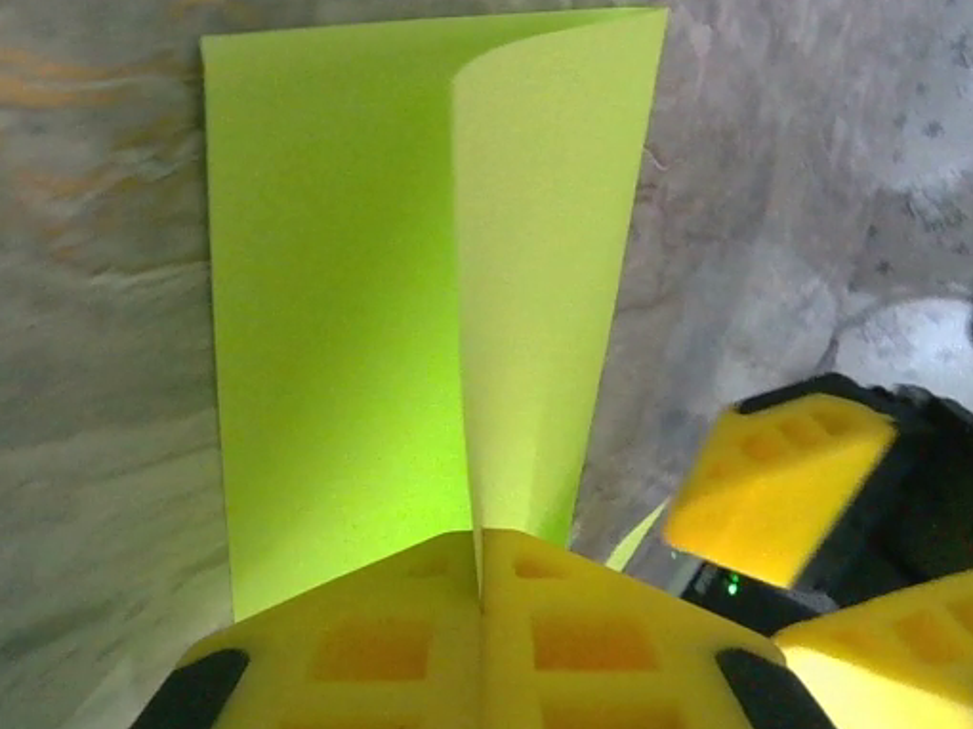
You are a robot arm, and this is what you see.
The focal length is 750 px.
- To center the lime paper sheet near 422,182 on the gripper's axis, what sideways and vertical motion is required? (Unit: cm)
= left by 0.7 and up by 4.4
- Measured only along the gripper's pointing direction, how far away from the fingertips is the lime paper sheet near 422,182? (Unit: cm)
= 2.1
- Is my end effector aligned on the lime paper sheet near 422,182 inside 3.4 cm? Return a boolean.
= False
